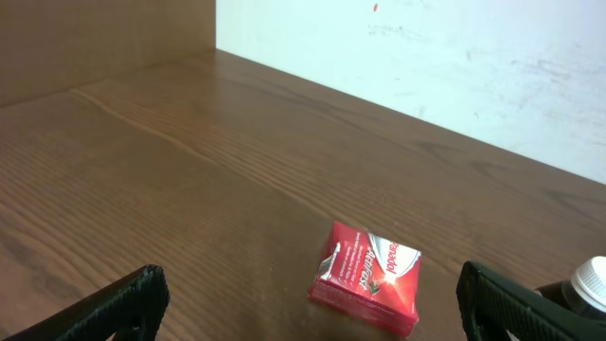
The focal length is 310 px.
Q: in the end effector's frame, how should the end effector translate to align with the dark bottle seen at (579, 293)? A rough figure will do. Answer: 0.17 metres to the right, 0.08 metres down
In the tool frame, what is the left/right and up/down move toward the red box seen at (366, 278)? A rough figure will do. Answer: 0.05 metres to the right, 0.12 metres down
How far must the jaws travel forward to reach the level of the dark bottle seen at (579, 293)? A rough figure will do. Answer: Approx. 0.07 metres
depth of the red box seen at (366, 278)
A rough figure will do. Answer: Approx. 0.25 metres
